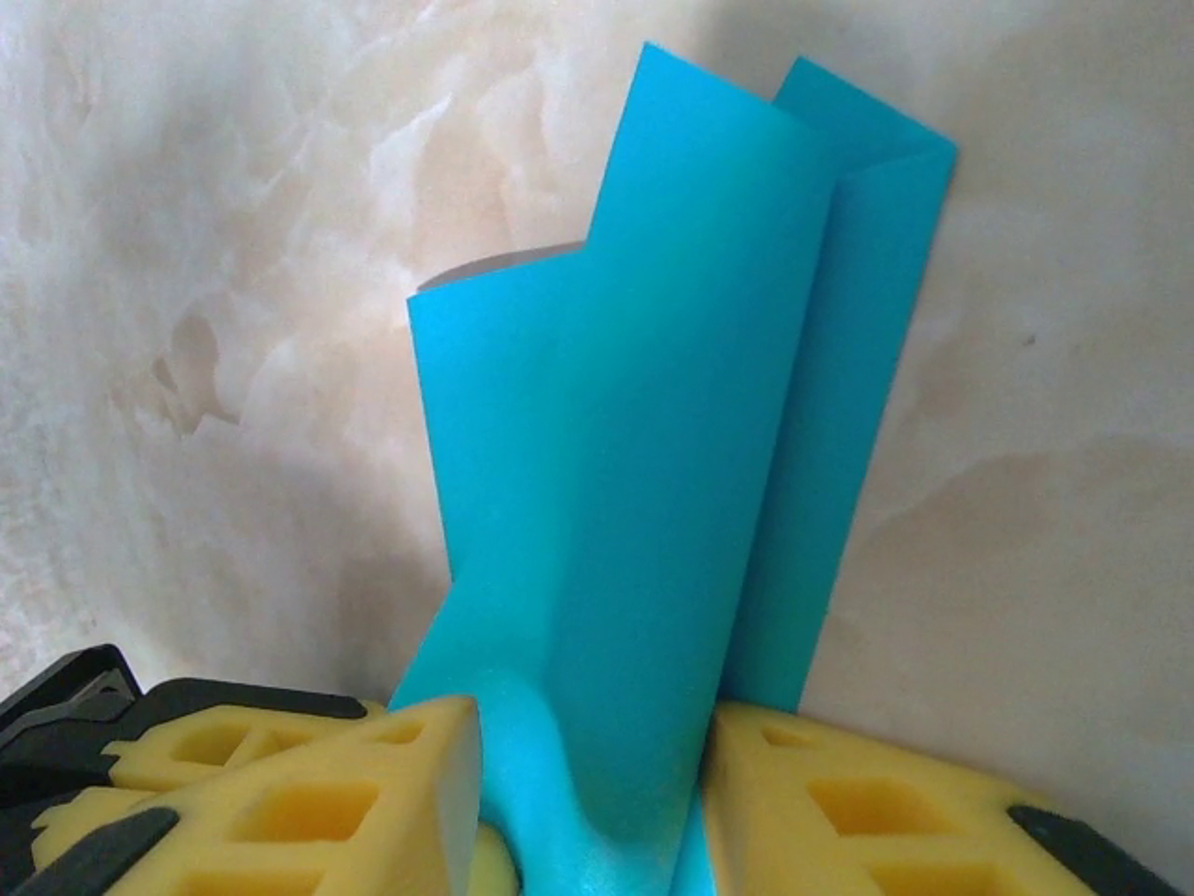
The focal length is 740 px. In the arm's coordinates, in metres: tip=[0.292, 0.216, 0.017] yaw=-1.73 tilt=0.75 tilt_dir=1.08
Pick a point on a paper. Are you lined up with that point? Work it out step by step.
Paper: at (644, 467)
Where the gripper would land, going straight down: (602, 733)
Error right in the image ≈ 0.011 m
Error up in the image ≈ 0.038 m
Image right, in the arm's axes = (cos(yaw), sin(yaw)) = (cos(-1.73), sin(-1.73)) = (-0.159, -0.987)
Image up, in the arm's axes = (-sin(yaw), cos(yaw)) = (0.987, -0.159)
Move = error right · image right + error up · image up = 0.011 · (-0.159, -0.987) + 0.038 · (0.987, -0.159) = (0.036, -0.017) m
New position = tip + move = (0.292, 0.216) + (0.036, -0.017) = (0.328, 0.199) m
Length of the move = √(0.036² + (-0.017)²) = 0.040 m
Lined up (within 0.02 m)? 0.040 ≥ 0.02, so no
